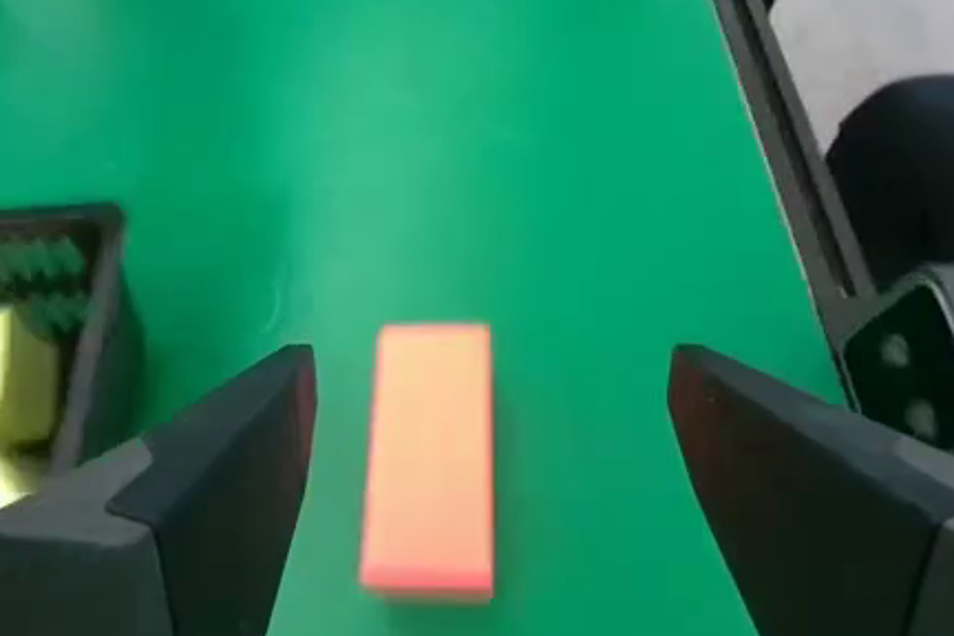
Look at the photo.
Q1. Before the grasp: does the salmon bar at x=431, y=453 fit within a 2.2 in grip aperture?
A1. Yep.

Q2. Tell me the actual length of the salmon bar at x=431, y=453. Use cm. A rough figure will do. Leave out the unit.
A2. 6

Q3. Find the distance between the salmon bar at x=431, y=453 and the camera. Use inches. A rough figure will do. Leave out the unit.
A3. 7

